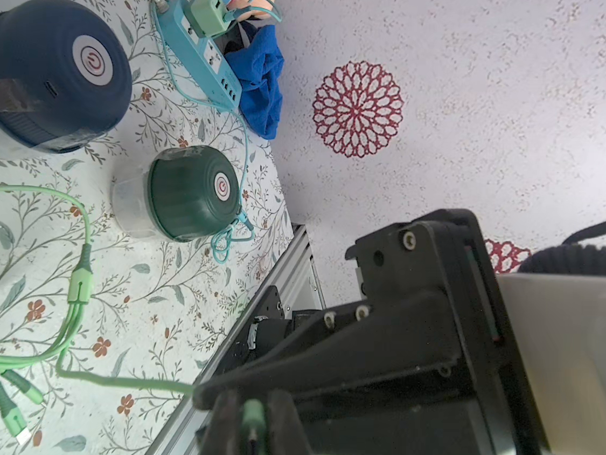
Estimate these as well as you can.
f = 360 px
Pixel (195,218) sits 31.7cm from the camera.
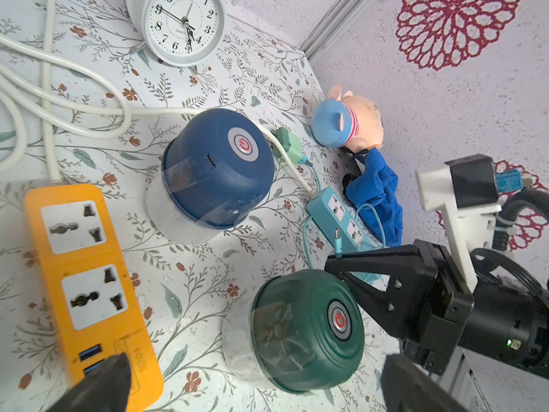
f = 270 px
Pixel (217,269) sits 28.2cm from the camera.
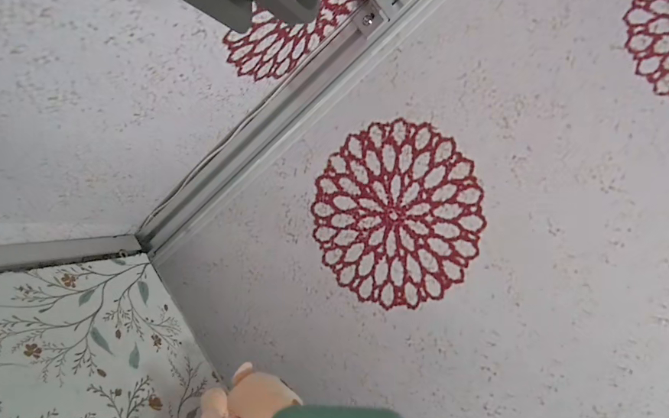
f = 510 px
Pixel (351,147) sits 62.8cm from the camera.
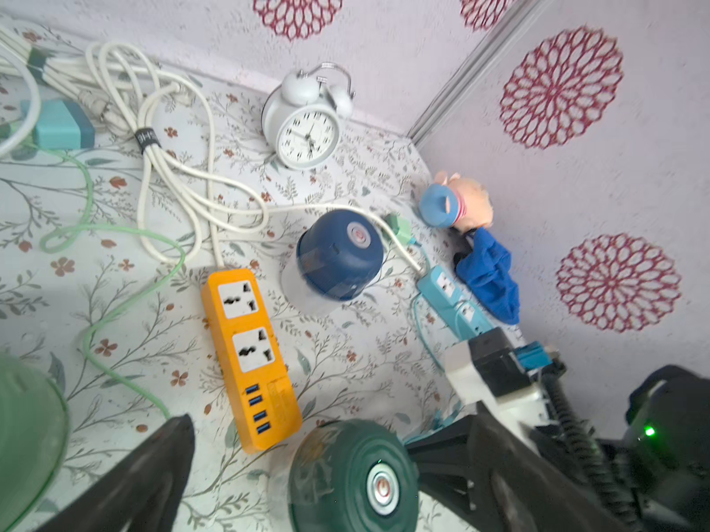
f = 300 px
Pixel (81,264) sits 25.0cm from the camera.
